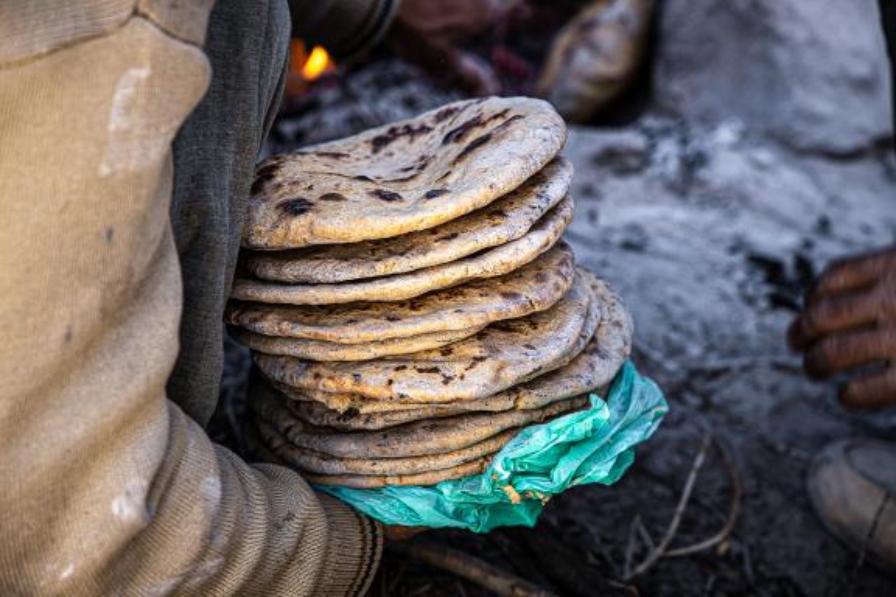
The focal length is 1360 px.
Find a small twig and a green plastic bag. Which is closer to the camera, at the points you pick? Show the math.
Small twig: pixel (677, 515), depth ≈ 106.5 cm
Green plastic bag: pixel (529, 465), depth ≈ 83.7 cm
Compare the depths: 83.7 < 106.5
Closer: green plastic bag
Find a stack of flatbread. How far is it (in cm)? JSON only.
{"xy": [420, 297], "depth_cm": 83.6}
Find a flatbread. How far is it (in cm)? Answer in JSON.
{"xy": [419, 311], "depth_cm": 81.9}
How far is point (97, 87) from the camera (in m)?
0.683
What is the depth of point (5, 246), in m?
0.675
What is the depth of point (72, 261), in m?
0.684
